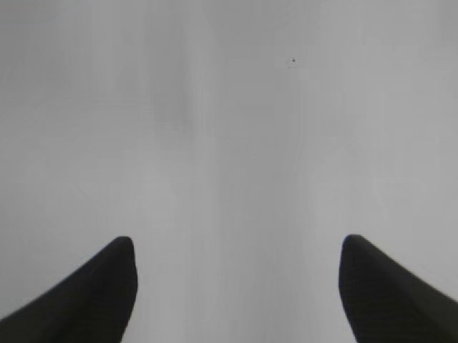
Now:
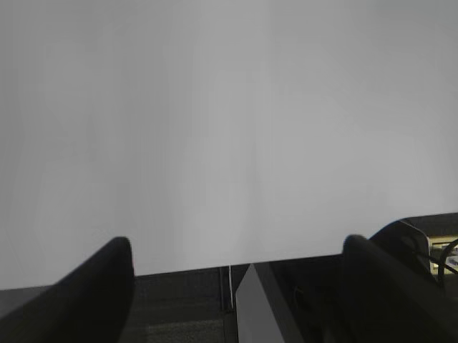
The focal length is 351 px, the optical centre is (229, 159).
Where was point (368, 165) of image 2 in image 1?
out of view
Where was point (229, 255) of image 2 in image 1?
out of view
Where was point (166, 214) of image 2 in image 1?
out of view
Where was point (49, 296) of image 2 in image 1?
on the gripper
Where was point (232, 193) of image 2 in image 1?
out of view
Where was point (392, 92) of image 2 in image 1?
out of view
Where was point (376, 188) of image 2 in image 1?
out of view
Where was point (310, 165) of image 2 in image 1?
out of view
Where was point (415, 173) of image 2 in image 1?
out of view
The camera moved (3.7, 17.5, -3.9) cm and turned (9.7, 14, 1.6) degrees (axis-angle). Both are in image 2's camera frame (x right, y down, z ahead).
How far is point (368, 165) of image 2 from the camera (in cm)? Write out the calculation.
Match in image 1: out of view, so can't triangulate
Depth by eye: about 27.3 cm
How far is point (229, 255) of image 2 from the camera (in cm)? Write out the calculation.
Match in image 1: out of view, so can't triangulate
Depth by eye: about 26.8 cm
